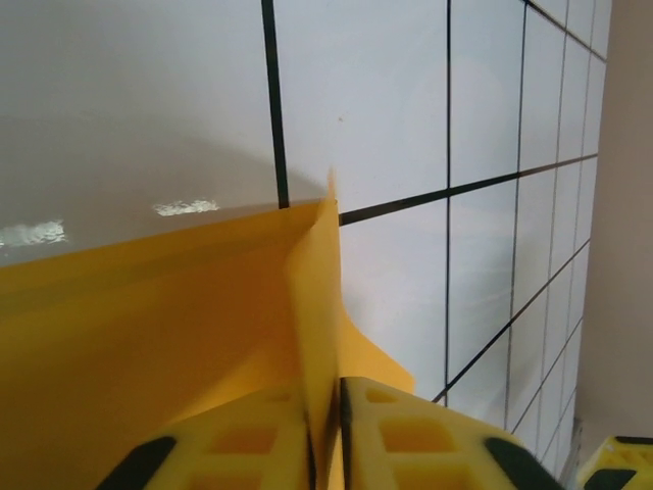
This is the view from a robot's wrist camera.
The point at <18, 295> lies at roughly 0.066 m from the camera.
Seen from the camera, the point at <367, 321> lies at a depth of 0.145 m.
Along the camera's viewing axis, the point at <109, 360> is 0.078 m out.
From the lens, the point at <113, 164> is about 0.075 m away.
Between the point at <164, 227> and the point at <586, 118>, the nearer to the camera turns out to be the point at <164, 227>.
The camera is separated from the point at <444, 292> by 0.191 m.
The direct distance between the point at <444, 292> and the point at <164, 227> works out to 0.142 m.
